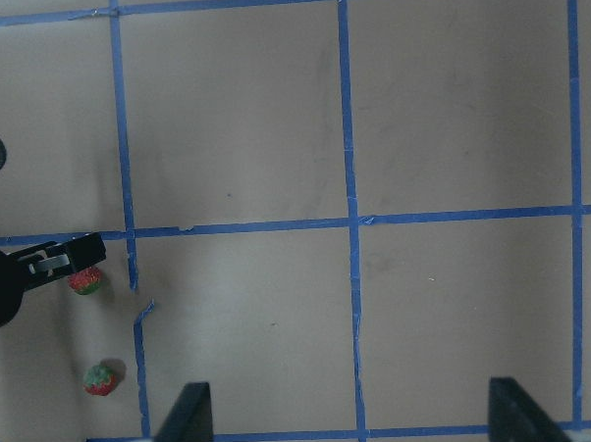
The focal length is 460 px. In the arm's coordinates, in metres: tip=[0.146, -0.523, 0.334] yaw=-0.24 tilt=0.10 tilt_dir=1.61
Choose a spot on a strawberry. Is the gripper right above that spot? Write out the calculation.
Strawberry: pixel (85, 281)
Spot straight below the gripper: (335, 276)
Gap right in the picture ~ -0.267 m
Gap up in the picture ~ 0.002 m
Picture right, in the arm's axes = (cos(yaw), sin(yaw)) = (cos(-0.24), sin(-0.24)) = (0.971, -0.238)
Picture up, in the arm's axes = (-sin(yaw), cos(yaw)) = (0.238, 0.971)
Move = gap right * picture right + gap up * picture up = -0.267 * (0.971, -0.238) + 0.002 * (0.238, 0.971) = (-0.259, 0.065) m
Goal = tip + move = (0.146, -0.523) + (-0.259, 0.065) = (-0.113, -0.458) m
Length of the move = sqrt((-0.259)**2 + 0.065**2) = 0.267 m
Lined up (within 0.02 m)? 0.267 >= 0.02, so no
